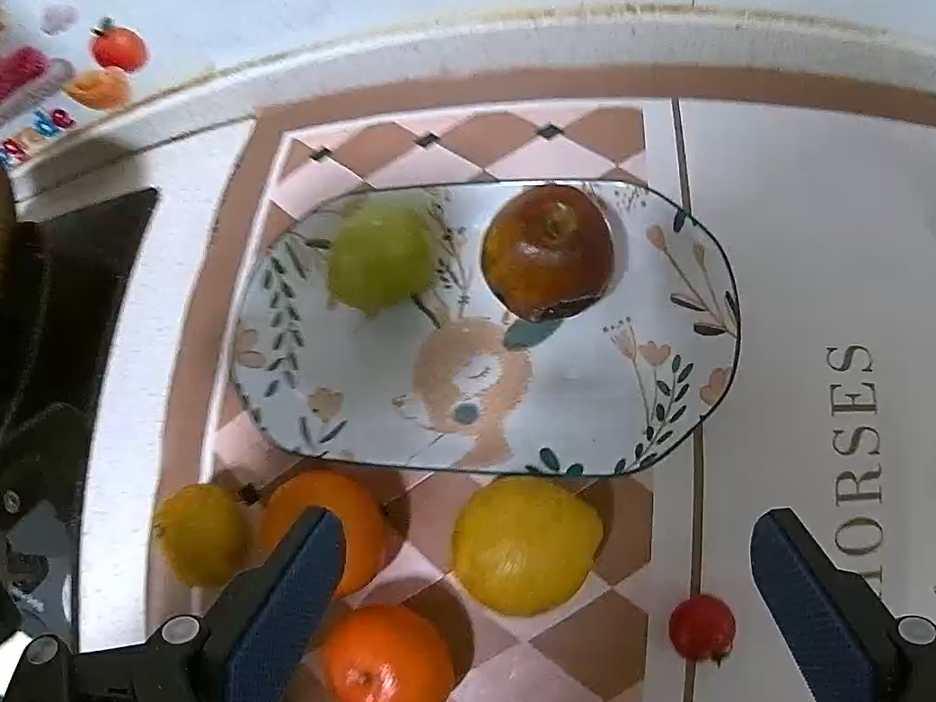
Question: Of the two objects the brown apple and the small red fruit at [702, 625], which is shorter lengthwise in real life?
A) the small red fruit
B) the brown apple
Answer: A

Question: left or right: which way does the flowered plate at [442, 381] go to reach the small red fruit at [702, 625]?
A) left
B) right
Answer: B

Question: Getting the small red fruit at [702, 625] to the brown apple means moving it which way on screen, right or left?
A) right
B) left
Answer: B

